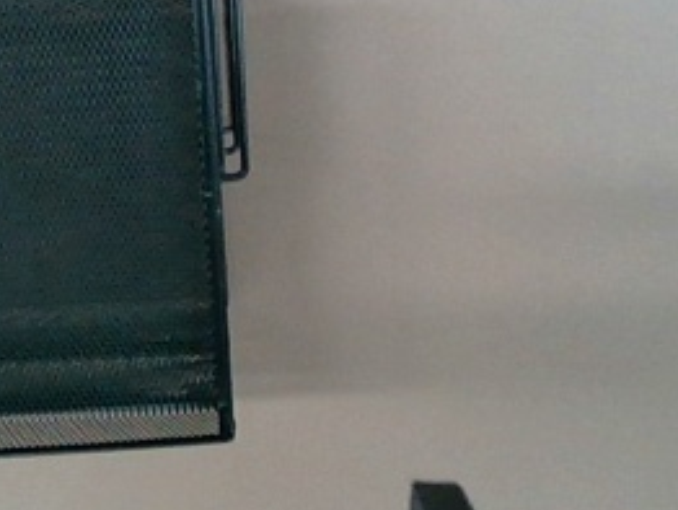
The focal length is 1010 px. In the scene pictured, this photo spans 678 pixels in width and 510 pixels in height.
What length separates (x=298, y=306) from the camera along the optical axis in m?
0.57

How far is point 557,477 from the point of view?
2.026 feet

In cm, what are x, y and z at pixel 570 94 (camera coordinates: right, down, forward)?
(12.3, -8.7, 55.4)

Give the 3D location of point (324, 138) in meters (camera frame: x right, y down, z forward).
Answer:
(-0.008, -0.064, 0.545)

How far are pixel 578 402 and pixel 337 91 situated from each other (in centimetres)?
22.6

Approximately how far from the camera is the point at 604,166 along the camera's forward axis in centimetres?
56.8

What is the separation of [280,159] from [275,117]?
0.075ft

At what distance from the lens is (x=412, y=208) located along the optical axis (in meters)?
0.56

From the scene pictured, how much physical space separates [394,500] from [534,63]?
0.26 m

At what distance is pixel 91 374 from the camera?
48.3 cm

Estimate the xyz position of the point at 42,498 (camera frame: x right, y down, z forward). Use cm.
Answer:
(-17.4, 14.2, 58.6)

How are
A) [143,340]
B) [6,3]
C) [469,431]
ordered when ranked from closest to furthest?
[6,3], [143,340], [469,431]

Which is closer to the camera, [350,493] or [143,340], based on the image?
[143,340]

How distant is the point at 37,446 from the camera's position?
0.41m

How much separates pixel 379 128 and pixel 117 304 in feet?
0.57

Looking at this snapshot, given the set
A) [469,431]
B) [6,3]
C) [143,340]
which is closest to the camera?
[6,3]

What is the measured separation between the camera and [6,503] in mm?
584

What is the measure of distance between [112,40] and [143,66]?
0.070 feet

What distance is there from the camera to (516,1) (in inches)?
21.13

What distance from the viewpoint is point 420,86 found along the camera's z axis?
54.3 cm

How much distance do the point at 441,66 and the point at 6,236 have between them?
0.25 metres

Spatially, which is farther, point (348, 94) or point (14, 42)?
point (348, 94)
